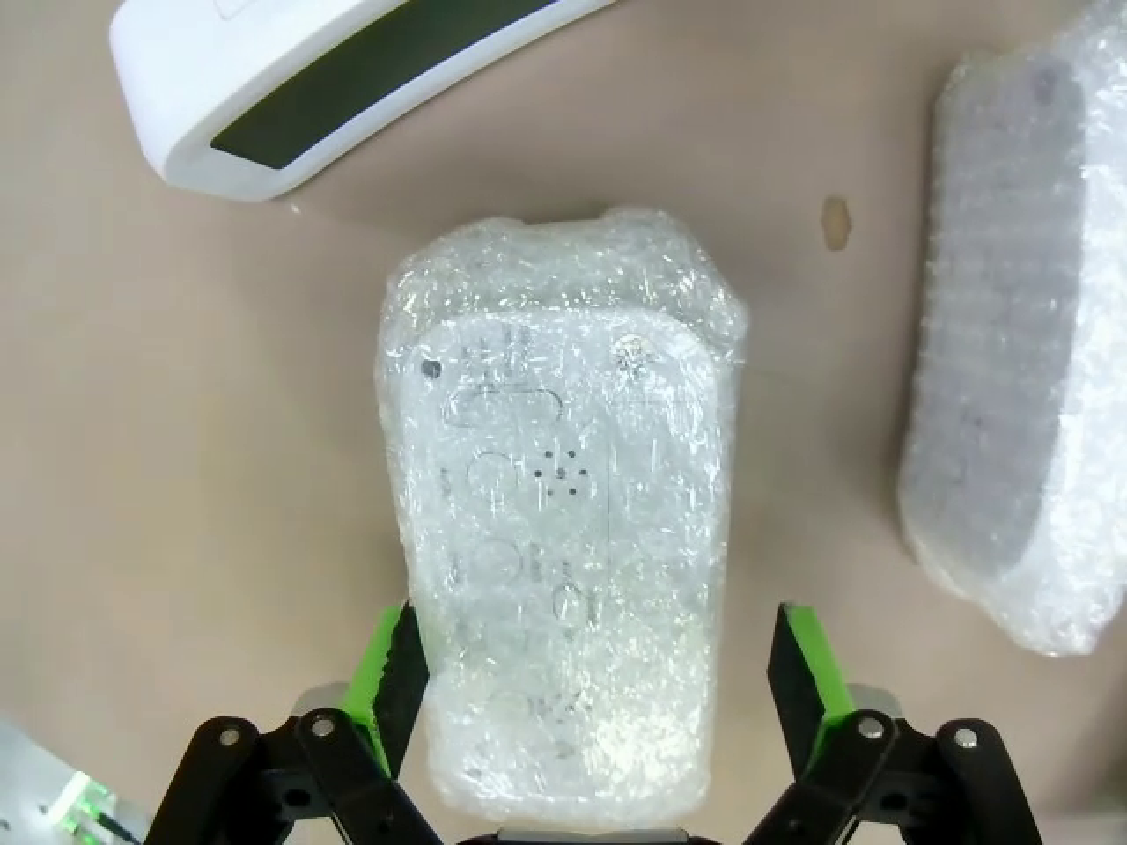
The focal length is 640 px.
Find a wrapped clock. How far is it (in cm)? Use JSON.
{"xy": [560, 530], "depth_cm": 14.0}
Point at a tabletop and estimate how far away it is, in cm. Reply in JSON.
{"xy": [178, 442], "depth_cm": 19.3}
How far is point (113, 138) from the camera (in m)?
0.17
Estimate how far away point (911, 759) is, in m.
0.08
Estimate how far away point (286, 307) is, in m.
0.18
